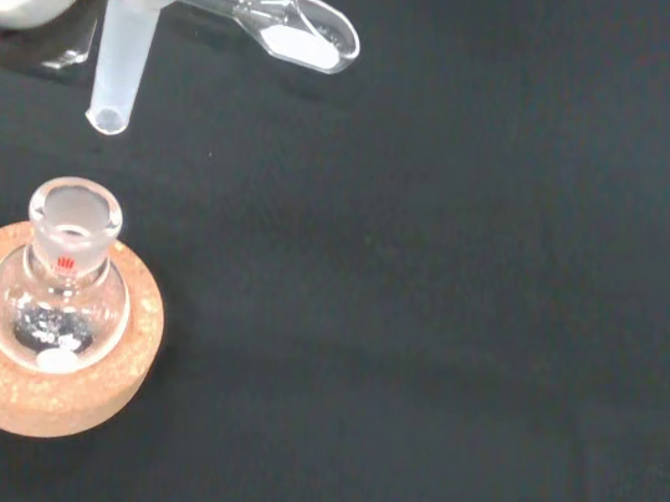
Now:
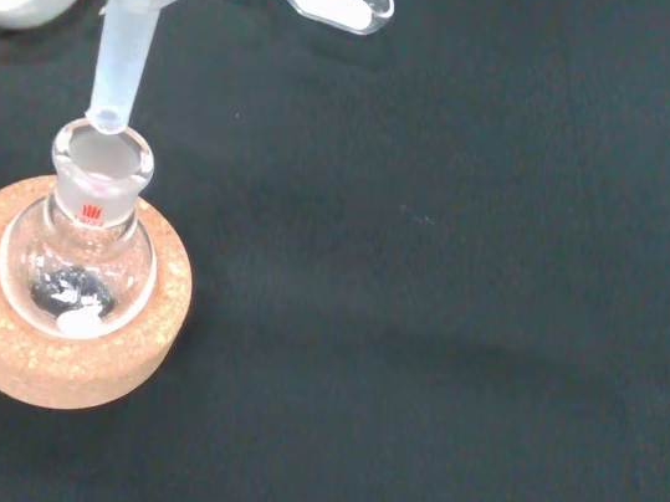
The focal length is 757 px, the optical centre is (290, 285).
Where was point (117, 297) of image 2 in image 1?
[93, 334]
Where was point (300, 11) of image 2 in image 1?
[270, 53]
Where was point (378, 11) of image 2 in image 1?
[345, 52]
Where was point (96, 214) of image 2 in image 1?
[70, 264]
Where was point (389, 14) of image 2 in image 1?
[356, 54]
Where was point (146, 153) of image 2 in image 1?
[114, 209]
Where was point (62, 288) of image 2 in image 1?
[41, 329]
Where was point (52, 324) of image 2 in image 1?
[33, 361]
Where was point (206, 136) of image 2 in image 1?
[181, 175]
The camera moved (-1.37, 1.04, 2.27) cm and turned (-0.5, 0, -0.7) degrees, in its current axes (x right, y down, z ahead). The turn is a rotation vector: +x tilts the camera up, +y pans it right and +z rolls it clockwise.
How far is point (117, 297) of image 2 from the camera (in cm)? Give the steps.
Same point in image 1: (93, 334)
Lens distortion: small
Corrected for the turn = (93, 334) rotated by (0.5, 0, 0.7) degrees = (93, 325)
Parallax in y = 325 - 297 = 28 px
Pixels from centre = 325 - 285 = 40 px
Depth = (focal length × move down - pixels from centre × move ahead) / parallax = (757 × 1.04 - 40 × 2.27) / 28 = (787.28 - 90.8) / 28 = 696.48 / 28 = 24.9 cm
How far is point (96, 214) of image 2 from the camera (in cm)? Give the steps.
Same point in image 1: (70, 264)
Lens distortion: small
Corrected for the turn = (70, 264) rotated by (0.5, 0, 0.7) degrees = (70, 255)
Parallax in y = 255 - 214 = 41 px
Pixels from centre = 255 - 285 = -30 px
Depth = (focal length × move down - pixels from centre × move ahead) / parallax = (757 × 1.04 - (-30) × 2.27) / 41 = (787.28 - (-68.1)) / 41 = 855.38 / 41 = 20.9 cm
